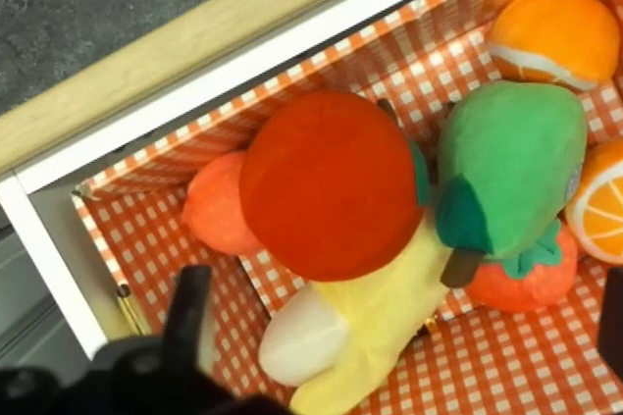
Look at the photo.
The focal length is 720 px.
Operator: which way does the large red-orange round toy at pixel (329, 175) need to move to get to the green toy at pixel (512, 135)? left or right?
Robot: right
Operator: The large red-orange round toy at pixel (329, 175) narrower than 15 cm?
Robot: Yes
